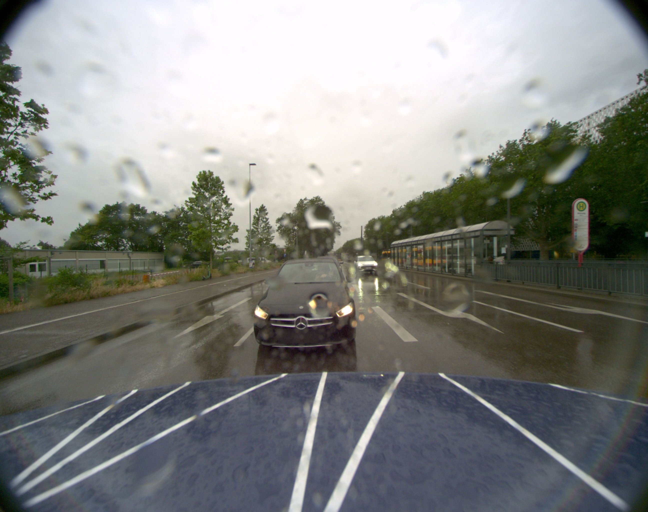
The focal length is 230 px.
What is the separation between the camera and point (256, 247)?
101 ft

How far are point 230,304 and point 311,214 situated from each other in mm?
52259

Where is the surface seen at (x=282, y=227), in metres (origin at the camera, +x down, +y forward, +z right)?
(-8.79, 64.00, -12.00)

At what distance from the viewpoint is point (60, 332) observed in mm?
5187

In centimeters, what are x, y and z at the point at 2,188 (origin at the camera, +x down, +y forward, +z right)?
(-230, 750, -1064)

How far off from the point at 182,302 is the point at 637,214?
4618 centimetres

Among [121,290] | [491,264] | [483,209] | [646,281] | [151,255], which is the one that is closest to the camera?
[646,281]

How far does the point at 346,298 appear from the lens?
435 cm

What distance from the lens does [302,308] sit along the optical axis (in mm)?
3675

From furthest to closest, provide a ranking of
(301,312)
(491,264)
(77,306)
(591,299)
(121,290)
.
(491,264)
(121,290)
(77,306)
(591,299)
(301,312)

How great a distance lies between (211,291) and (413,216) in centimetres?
5970

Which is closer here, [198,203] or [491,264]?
[491,264]

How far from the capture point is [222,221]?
19.6 meters

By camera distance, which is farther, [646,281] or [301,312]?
[646,281]

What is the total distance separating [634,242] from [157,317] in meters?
58.7

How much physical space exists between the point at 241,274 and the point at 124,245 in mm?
65894

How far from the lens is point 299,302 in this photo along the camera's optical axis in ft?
12.5

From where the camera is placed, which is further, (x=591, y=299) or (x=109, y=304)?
(x=109, y=304)

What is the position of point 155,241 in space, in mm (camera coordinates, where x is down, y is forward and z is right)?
(-4231, 55865, -41686)

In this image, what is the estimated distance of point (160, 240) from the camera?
5834cm

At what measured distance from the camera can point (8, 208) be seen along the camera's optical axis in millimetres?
6681

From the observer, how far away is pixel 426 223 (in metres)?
57.9

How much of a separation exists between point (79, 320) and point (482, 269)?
16017 mm
